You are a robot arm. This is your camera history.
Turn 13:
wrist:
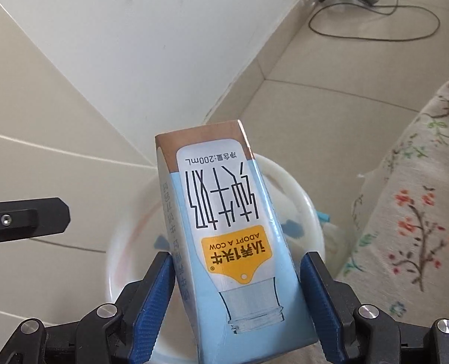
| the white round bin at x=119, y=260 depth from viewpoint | 20.2 cm |
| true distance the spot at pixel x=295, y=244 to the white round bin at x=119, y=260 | 15.7 cm |
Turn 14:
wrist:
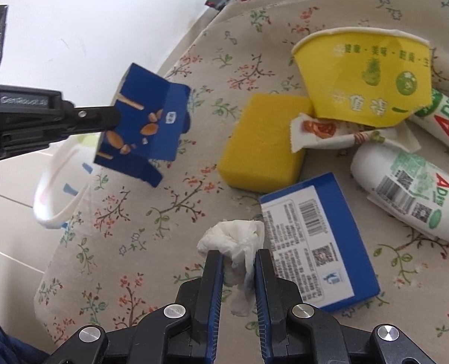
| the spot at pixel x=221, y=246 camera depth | 10.9 cm |
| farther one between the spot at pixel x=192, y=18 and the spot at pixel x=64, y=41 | the spot at pixel x=192, y=18 |
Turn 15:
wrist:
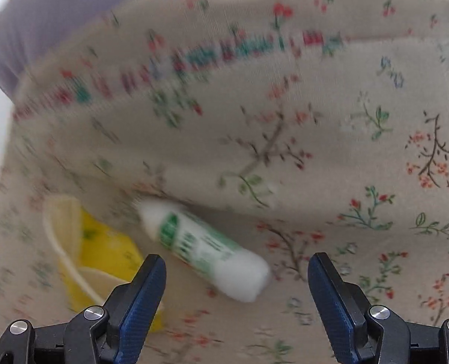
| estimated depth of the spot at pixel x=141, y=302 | 7.8 cm |
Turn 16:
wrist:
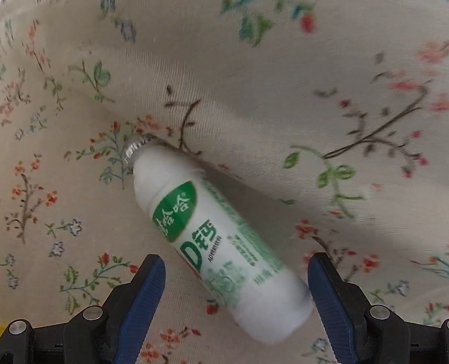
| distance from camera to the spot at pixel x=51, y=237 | 15.4 cm |
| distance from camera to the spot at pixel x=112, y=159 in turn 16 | 17.4 cm |
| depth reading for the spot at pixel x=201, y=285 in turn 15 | 18.0 cm |
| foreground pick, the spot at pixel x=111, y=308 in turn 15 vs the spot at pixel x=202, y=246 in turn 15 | the spot at pixel x=111, y=308 in turn 15 |
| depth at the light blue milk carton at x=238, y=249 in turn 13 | 9.8 cm |
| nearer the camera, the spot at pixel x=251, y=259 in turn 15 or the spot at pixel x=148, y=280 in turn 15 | the spot at pixel x=148, y=280 in turn 15 |
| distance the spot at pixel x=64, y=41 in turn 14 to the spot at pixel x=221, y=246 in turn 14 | 74.0 cm |
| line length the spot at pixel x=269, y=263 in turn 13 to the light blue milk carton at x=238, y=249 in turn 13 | 1.4 cm |
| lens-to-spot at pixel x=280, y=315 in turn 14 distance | 6.7 cm |
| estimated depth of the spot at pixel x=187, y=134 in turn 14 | 26.7 cm |
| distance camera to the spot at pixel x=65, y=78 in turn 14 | 53.5 cm |
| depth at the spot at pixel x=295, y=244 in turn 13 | 15.6 cm |
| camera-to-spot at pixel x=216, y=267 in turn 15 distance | 15.1 cm |
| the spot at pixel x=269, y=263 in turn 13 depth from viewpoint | 9.6 cm |
